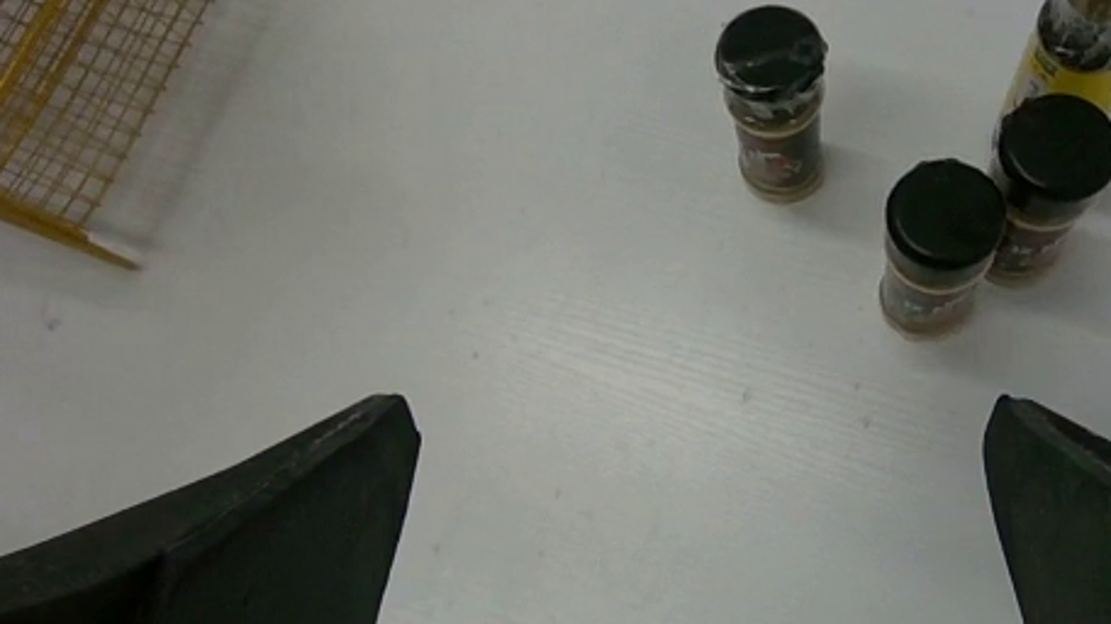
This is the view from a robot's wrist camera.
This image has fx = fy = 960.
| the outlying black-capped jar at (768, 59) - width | 3.7cm. |
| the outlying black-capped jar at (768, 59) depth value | 35.5cm. |
